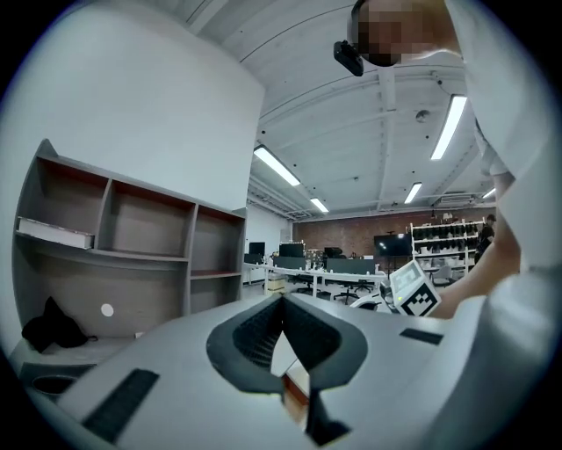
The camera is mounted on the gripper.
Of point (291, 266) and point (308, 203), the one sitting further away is point (308, 203).
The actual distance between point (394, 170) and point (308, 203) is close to 2.87m.
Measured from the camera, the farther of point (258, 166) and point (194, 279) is point (258, 166).
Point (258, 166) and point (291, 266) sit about 2.31m from each other.
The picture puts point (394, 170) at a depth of 2.33m.
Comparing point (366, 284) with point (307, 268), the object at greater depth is point (366, 284).
